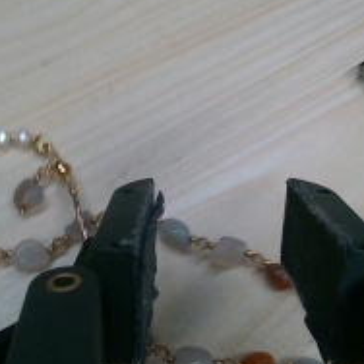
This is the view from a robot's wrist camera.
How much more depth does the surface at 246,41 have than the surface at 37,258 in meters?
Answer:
0.051 m
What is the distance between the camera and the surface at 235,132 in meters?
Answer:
0.156 m
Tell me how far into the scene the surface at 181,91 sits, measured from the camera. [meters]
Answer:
0.164 m
